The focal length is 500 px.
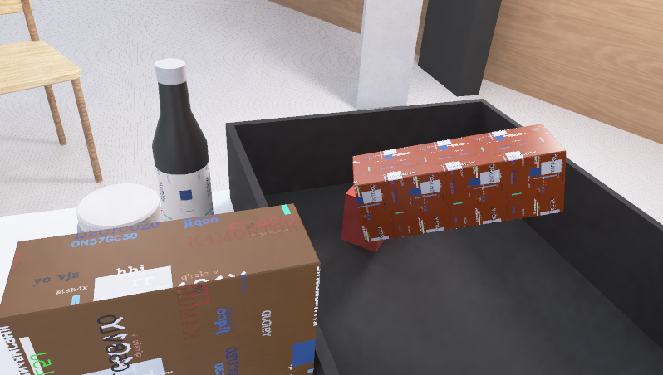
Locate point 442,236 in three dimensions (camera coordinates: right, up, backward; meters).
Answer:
(0.150, -0.067, -0.669)

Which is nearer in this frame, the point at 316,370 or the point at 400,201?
the point at 316,370

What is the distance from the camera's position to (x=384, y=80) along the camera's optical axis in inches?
104.76

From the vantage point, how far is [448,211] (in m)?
0.518

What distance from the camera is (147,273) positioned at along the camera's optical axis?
0.276 m

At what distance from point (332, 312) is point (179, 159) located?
0.236m

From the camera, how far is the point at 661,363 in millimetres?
514

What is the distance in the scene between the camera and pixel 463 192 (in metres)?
0.505

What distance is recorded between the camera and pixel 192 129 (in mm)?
541

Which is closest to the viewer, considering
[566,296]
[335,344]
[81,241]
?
[81,241]

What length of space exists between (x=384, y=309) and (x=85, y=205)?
32.2cm

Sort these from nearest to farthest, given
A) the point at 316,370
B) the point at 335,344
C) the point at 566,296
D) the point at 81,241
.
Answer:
the point at 81,241 → the point at 316,370 → the point at 335,344 → the point at 566,296

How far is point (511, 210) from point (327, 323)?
0.227 m

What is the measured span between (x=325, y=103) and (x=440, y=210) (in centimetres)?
230.0

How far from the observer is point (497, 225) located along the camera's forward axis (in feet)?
2.291

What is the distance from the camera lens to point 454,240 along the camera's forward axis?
26.15 inches

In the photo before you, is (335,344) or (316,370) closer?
(316,370)

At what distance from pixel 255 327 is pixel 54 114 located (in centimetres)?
217.4

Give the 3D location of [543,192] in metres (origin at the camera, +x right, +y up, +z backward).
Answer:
(0.216, -0.005, -0.504)

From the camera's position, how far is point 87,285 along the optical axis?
26.6 cm

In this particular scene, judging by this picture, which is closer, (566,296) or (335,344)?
(335,344)

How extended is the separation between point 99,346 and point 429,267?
1.390 ft

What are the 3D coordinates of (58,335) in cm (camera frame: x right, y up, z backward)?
(-14.3, -7.8, -26.1)
